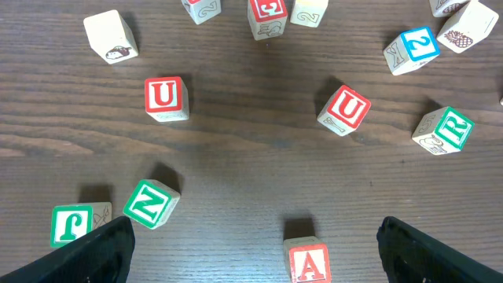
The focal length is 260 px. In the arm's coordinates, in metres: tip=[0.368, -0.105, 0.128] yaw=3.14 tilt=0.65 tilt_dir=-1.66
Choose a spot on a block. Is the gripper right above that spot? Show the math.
Block: at (309, 263)
Going straight down, the gripper lands at: (242, 209)
Gap right in the picture: about 0.051 m
Gap up in the picture: about -0.038 m
Picture right, in the arm's axes = (cos(yaw), sin(yaw)) = (cos(3.14), sin(3.14)) = (-1.000, 0.002)
Picture up, in the arm's axes = (-sin(yaw), cos(yaw)) = (-0.002, -1.000)
Move = gap right * picture right + gap up * picture up = 0.051 * (-1.000, 0.002) + (-0.038) * (-0.002, -1.000) = (-0.051, 0.038) m
New position = tip + move = (0.368, -0.105) + (-0.051, 0.038) = (0.317, -0.067) m
Distance to move = sqrt((-0.051)^2 + 0.038^2) = 0.064 m
Lined up (within 0.02 m)? 0.064 >= 0.02, so no
